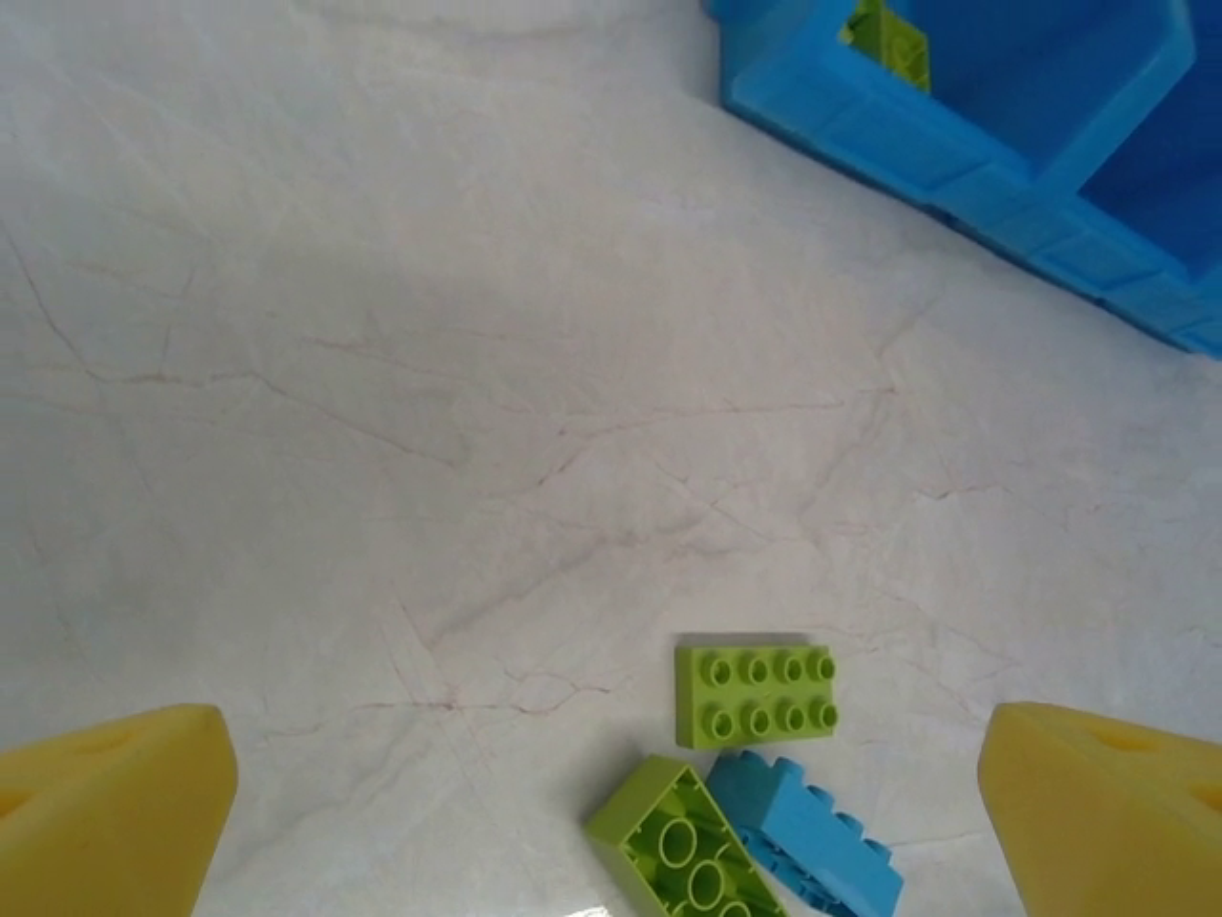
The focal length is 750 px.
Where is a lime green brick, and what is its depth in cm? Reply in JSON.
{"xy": [739, 696], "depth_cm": 24.6}
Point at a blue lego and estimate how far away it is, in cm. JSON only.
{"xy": [812, 845], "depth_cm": 22.2}
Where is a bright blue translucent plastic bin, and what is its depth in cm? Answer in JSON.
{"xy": [1062, 142], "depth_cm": 31.0}
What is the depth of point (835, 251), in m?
0.33
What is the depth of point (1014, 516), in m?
0.37
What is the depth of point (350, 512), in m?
0.20
